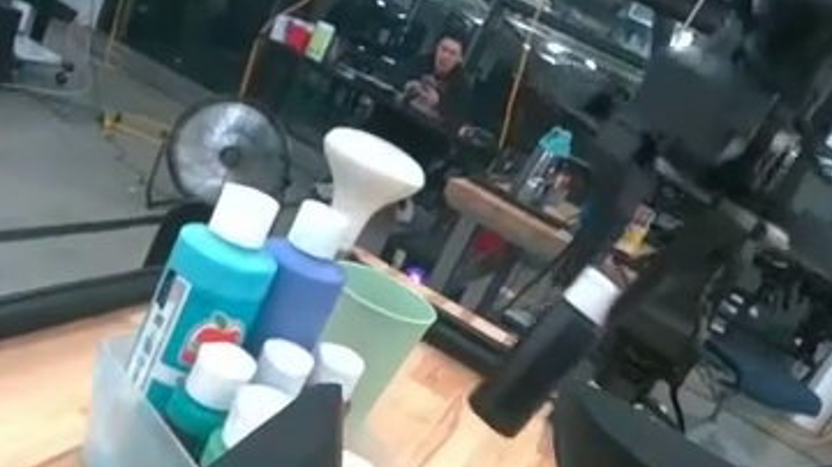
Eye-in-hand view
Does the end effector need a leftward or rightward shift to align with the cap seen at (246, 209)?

Left

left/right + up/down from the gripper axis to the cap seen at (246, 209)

8.0 centimeters left and 3.1 centimeters down

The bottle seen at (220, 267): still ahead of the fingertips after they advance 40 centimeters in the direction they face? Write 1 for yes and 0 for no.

0

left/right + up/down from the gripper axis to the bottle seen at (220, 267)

8.9 centimeters left and 5.4 centimeters down

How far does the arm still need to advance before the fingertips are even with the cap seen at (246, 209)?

24.4 centimeters

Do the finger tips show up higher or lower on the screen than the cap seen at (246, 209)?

Lower

